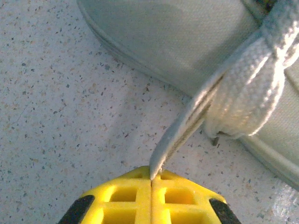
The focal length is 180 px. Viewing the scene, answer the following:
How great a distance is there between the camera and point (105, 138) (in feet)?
0.481

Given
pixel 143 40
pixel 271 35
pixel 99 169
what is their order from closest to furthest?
1. pixel 271 35
2. pixel 143 40
3. pixel 99 169

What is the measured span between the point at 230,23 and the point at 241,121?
37 millimetres

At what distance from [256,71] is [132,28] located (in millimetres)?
61

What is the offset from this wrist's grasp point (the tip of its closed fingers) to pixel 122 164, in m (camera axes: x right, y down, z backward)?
(-0.022, 0.007, -0.049)

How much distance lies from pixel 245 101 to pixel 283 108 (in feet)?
0.079

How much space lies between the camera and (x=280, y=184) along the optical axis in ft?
0.390

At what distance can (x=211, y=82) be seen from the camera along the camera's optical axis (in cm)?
6.6

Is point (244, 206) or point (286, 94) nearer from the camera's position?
point (286, 94)

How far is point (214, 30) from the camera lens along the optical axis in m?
0.069

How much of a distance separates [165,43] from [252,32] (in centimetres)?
3.6

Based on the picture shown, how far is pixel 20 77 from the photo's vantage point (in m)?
0.168

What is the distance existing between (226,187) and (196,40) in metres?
0.103

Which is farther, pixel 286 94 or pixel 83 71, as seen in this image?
pixel 83 71

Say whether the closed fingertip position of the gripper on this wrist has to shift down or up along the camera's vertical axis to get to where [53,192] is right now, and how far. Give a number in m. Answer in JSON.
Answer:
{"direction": "down", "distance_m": 0.035}

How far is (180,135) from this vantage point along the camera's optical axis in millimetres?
73

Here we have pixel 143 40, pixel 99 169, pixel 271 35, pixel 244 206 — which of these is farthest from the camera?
pixel 99 169

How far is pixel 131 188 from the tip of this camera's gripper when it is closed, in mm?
24

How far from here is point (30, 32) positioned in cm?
16.9

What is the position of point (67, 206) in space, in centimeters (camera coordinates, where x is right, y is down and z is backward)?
(-6.8, 7.9, -14.9)

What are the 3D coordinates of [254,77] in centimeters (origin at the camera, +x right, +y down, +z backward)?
(3.6, -1.2, -6.1)

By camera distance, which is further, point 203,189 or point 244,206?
point 244,206

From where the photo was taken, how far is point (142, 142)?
0.140 m

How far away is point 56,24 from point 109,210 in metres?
0.170

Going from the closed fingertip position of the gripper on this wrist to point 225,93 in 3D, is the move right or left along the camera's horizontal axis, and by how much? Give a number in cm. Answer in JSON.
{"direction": "right", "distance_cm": 2.7}

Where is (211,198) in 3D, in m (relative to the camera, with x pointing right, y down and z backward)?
(0.022, 0.030, -0.063)

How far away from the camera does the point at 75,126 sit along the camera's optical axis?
6.02 inches
